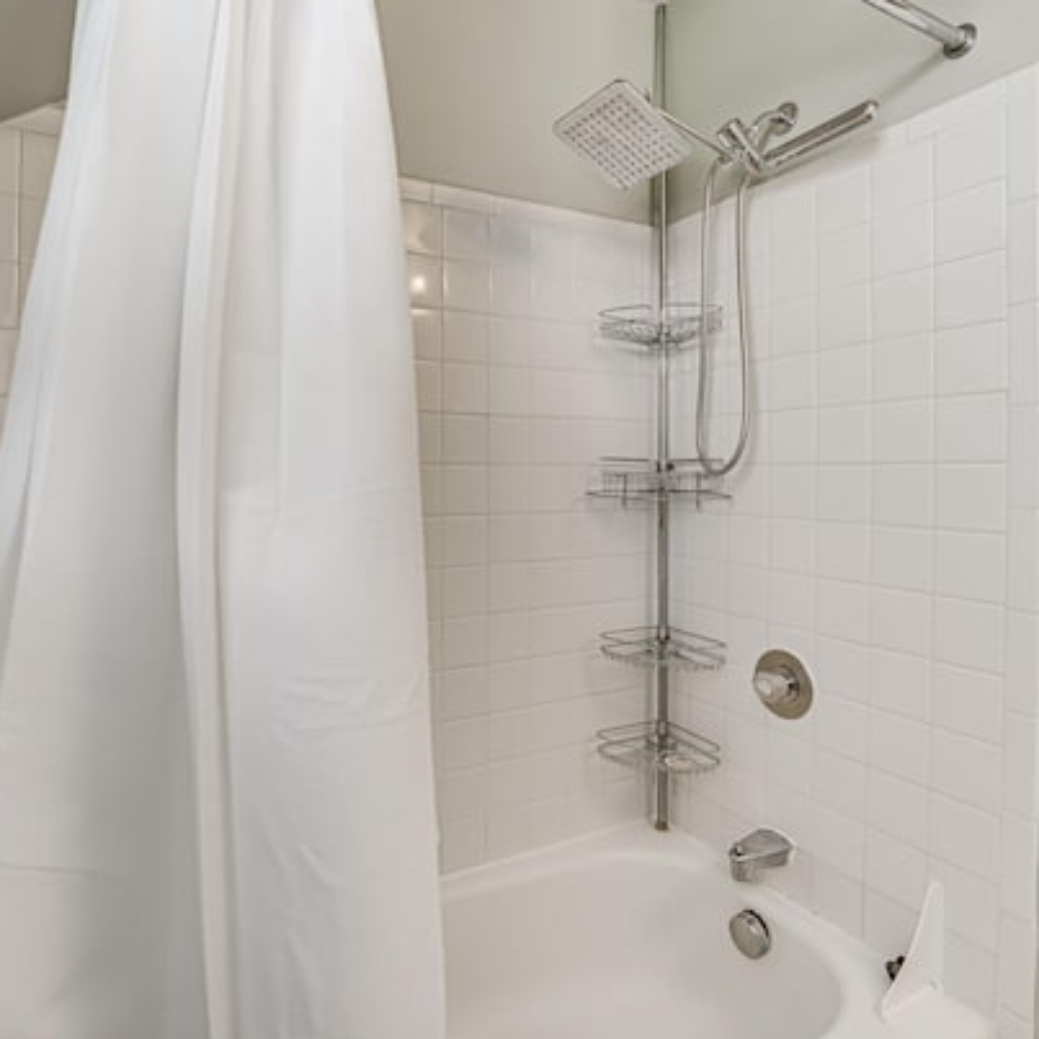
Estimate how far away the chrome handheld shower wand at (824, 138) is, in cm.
131.2
